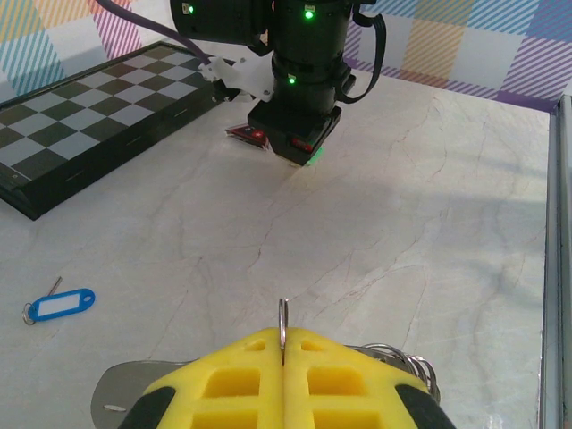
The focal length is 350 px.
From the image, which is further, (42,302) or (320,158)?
(320,158)

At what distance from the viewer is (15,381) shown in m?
0.24

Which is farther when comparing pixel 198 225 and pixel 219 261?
pixel 198 225

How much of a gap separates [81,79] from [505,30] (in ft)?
2.14

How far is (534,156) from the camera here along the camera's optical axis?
1.452ft

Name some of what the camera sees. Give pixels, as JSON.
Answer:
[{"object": "keyring", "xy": [283, 315]}]

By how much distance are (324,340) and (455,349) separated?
230 millimetres

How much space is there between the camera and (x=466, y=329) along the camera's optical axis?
0.903 feet

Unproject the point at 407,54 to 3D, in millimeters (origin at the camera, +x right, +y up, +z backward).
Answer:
(235, 298, -643)

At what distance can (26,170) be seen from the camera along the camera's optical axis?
0.35 meters

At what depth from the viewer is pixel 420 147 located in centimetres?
45.4

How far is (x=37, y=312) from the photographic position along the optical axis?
0.28 metres

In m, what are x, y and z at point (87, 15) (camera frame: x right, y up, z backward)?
(-0.331, 0.341, -0.592)

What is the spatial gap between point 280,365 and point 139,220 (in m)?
0.32

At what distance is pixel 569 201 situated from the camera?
38.1 centimetres

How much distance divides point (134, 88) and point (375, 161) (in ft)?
1.11

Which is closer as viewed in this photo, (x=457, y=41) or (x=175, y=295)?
(x=175, y=295)

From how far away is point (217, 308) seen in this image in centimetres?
28.7
